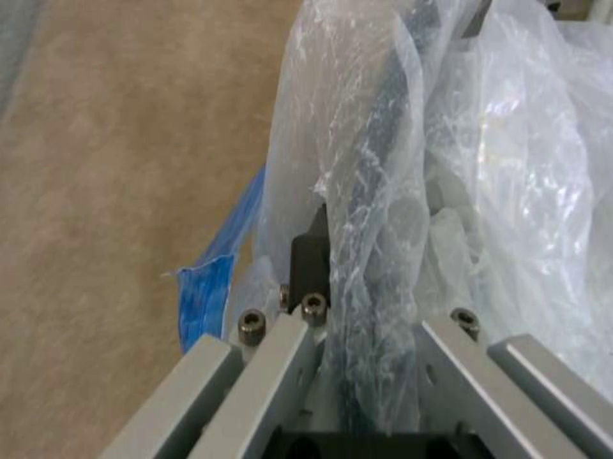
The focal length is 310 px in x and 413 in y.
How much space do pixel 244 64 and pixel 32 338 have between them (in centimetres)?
42.6

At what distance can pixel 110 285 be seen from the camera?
16.43 inches

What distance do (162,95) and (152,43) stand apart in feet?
0.293

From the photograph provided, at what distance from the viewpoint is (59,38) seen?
1.692 ft

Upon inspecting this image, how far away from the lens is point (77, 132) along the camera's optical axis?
1.544 ft

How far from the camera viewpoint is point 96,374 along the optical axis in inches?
15.28

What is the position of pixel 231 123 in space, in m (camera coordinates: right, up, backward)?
(-0.118, 0.130, -0.500)

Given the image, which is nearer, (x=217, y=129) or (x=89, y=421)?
(x=89, y=421)

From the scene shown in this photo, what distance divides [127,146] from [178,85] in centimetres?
11.1

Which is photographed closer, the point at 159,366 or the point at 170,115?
the point at 159,366

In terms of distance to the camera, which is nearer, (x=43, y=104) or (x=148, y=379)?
(x=148, y=379)

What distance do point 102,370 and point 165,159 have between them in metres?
0.233

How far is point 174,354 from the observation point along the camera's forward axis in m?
0.401

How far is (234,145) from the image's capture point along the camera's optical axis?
19.31 inches

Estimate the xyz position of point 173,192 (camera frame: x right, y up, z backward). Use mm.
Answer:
(-194, 44, -458)

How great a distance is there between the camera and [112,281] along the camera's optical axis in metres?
0.419

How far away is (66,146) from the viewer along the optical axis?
46.4 cm

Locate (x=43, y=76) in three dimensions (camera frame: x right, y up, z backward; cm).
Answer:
(-41.9, 18.7, -49.4)

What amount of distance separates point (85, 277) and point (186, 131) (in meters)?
0.210

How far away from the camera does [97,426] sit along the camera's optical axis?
373mm

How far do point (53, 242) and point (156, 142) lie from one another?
17.3cm
